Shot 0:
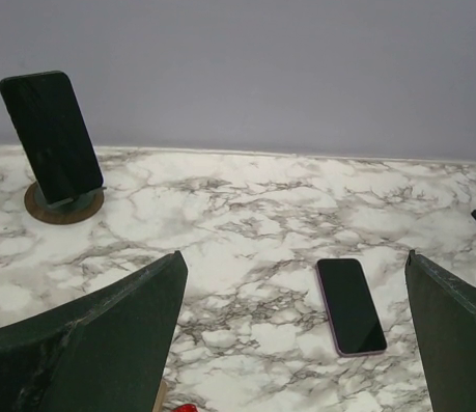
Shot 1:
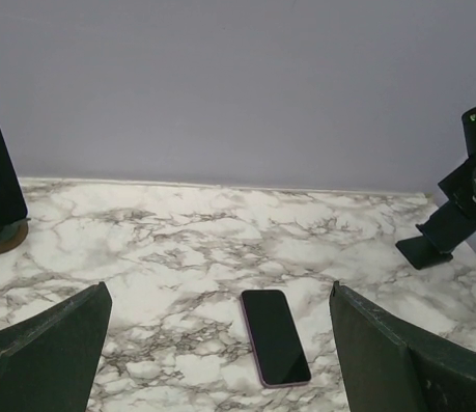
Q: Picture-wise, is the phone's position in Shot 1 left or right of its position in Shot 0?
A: Left.
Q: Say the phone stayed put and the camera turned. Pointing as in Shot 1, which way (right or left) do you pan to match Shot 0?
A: Left.
